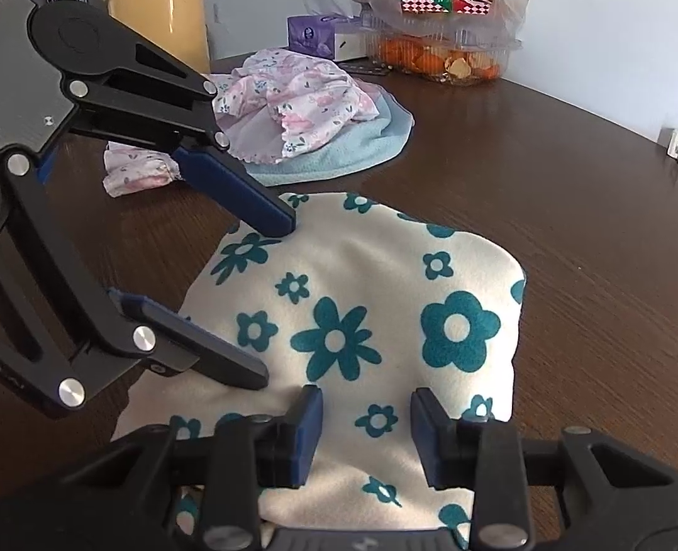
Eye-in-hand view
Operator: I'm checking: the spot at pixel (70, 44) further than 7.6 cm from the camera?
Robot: yes
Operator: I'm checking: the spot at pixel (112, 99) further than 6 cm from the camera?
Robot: yes
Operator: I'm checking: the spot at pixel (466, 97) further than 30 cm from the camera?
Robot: yes
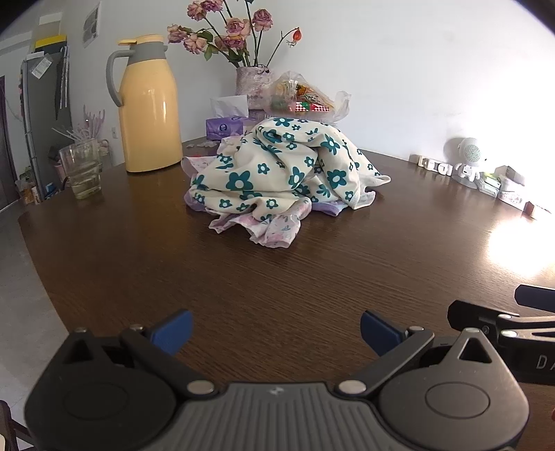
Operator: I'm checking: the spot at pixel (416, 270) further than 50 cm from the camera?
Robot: no
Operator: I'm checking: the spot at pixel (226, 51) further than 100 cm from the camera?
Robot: no
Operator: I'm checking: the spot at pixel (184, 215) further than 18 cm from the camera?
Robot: yes
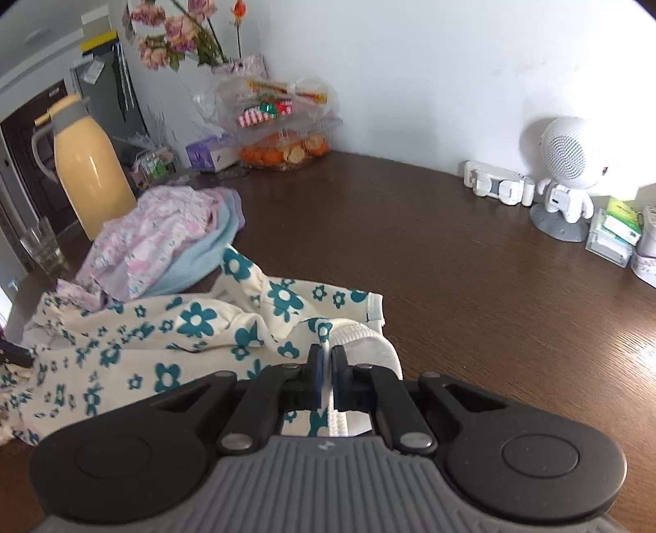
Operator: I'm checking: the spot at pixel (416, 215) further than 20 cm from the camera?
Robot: yes
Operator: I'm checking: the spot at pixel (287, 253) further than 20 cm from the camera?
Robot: yes
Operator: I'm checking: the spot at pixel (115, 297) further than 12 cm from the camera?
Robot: yes
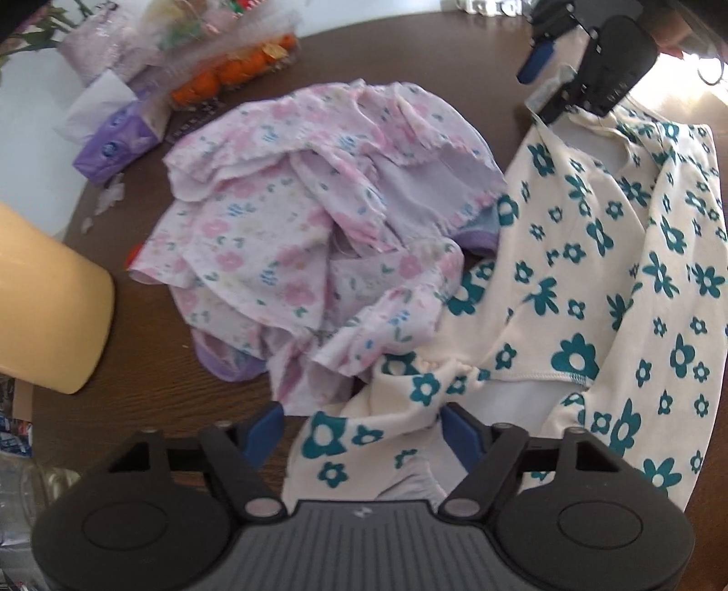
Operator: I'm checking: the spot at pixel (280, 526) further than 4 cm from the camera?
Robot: yes
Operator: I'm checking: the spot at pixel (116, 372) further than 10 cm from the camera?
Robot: yes
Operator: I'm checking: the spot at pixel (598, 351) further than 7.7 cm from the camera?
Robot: yes
